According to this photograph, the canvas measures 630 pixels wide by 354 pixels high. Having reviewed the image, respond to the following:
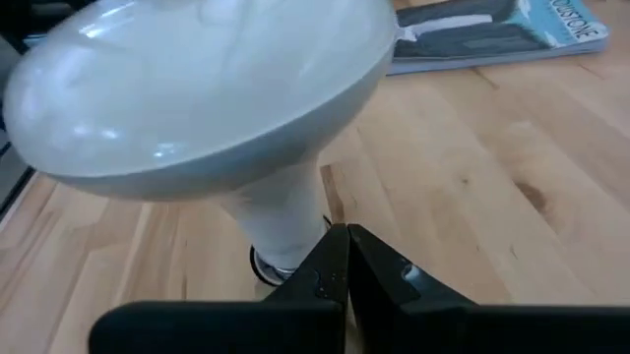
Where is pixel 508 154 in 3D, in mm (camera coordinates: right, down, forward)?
(145, -17, 239)

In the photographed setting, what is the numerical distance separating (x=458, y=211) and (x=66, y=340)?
294 mm

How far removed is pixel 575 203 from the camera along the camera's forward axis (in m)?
0.201

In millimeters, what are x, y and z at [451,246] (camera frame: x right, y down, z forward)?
(87, 44, 204)

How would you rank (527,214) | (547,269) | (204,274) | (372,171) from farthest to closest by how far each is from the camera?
1. (372,171)
2. (204,274)
3. (527,214)
4. (547,269)

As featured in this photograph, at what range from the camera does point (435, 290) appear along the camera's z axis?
62 millimetres

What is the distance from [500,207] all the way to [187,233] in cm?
24.0

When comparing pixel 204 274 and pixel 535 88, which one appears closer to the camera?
pixel 204 274

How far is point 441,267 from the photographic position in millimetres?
196

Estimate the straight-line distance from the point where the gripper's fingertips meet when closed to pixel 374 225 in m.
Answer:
0.125

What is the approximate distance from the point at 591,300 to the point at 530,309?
0.603ft

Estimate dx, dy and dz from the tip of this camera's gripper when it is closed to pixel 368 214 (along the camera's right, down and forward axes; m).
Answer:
(0.029, 0.009, 0.126)

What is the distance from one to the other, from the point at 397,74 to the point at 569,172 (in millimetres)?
188

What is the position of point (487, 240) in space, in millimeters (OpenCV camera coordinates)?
(108, 39, 200)

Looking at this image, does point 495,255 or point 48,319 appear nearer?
point 495,255

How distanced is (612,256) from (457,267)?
8.2 cm

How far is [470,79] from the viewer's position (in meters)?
0.309

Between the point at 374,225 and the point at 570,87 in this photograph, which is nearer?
the point at 374,225

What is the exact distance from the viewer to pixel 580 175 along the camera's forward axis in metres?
0.213

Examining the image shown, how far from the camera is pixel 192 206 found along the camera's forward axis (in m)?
0.289

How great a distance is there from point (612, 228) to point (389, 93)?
0.675ft

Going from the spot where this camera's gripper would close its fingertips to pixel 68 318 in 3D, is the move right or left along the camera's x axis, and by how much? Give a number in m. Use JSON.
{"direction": "left", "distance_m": 0.199}

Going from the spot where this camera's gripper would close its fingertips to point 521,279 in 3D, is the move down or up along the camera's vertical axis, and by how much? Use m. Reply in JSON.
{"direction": "down", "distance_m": 0.039}

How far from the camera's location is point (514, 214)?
20.7 cm

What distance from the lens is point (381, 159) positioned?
26.8 centimetres

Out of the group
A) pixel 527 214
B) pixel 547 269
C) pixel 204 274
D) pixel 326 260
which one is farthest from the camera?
pixel 204 274

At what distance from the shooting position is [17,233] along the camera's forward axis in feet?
1.078
